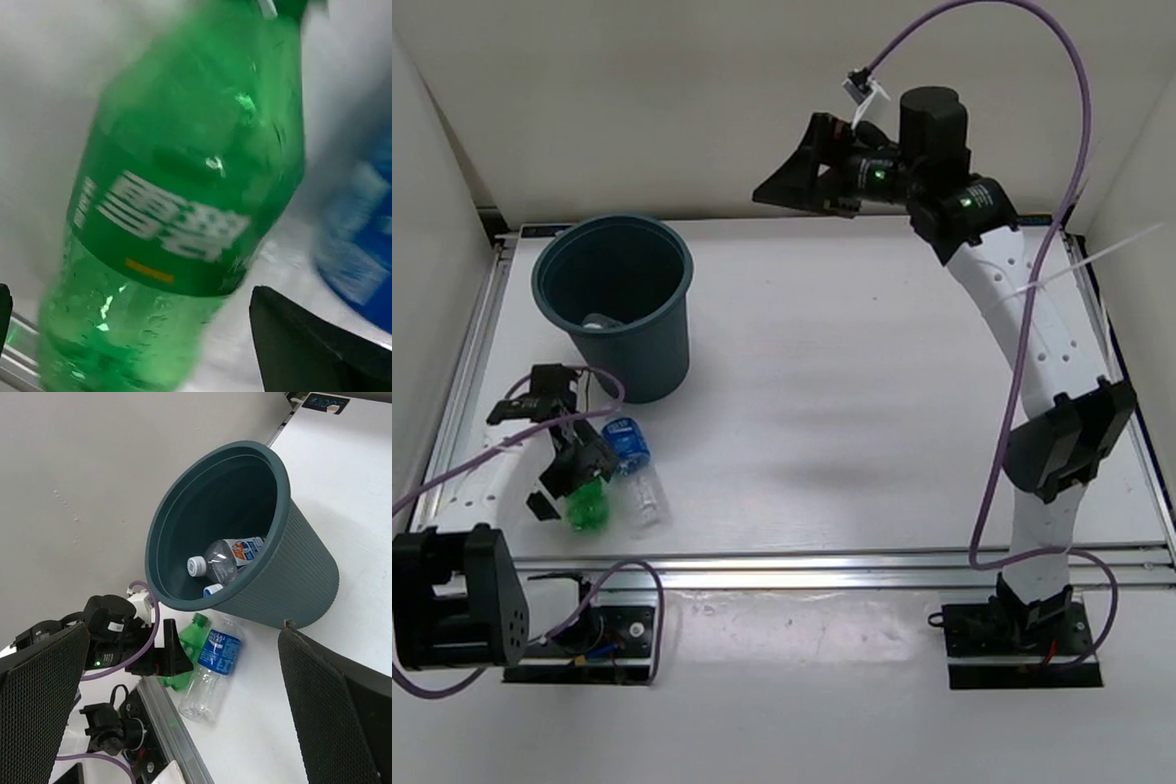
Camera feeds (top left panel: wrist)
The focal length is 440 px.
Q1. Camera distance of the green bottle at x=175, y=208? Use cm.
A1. Approx. 10.8 centimetres.

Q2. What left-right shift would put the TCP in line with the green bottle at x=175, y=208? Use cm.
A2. 1.3 centimetres to the right.

